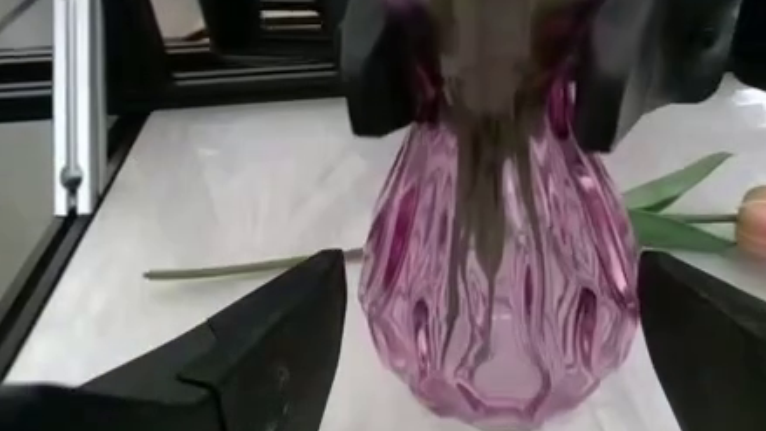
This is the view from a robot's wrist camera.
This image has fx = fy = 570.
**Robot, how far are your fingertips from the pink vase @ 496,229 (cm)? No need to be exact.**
2

